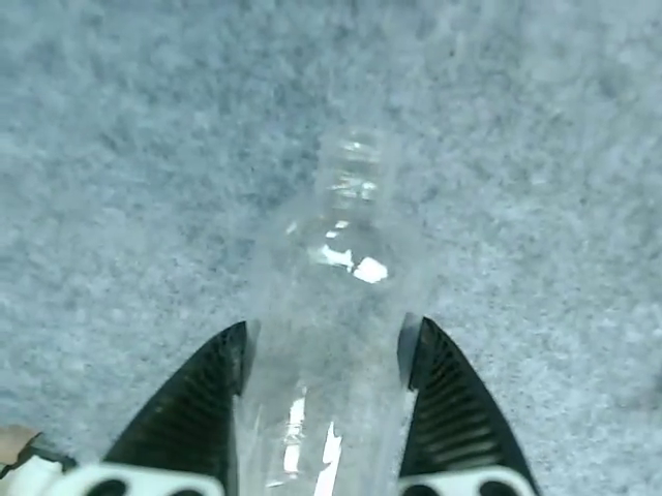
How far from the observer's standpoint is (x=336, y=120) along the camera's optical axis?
0.112m

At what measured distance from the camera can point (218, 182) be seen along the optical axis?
0.392ft

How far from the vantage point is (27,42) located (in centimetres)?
10.7

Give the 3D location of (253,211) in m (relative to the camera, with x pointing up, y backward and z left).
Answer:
(0.010, -0.122, 0.023)

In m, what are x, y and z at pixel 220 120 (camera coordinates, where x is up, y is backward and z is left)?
(0.031, -0.113, 0.029)

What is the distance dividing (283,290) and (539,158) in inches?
2.88

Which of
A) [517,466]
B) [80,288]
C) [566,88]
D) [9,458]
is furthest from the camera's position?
[9,458]

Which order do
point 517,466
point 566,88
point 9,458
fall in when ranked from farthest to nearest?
point 9,458 → point 566,88 → point 517,466

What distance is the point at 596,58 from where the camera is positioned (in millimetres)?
104

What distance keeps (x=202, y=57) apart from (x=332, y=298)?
0.067 meters

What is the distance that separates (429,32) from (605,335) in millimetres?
97

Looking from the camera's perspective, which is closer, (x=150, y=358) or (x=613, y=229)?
(x=613, y=229)

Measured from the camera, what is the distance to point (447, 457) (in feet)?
0.262

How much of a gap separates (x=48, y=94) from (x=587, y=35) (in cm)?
12.5

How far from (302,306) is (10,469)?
0.411 ft

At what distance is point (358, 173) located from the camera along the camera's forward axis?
0.383 feet

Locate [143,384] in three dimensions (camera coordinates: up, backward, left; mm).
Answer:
(-43, -148, 63)

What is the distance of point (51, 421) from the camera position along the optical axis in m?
0.154

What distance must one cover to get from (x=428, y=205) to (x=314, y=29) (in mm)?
50

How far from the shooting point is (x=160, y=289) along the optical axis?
0.438 ft

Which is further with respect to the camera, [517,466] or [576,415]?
[576,415]

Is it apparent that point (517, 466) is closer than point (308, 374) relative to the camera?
Yes

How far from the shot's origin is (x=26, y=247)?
0.129 meters
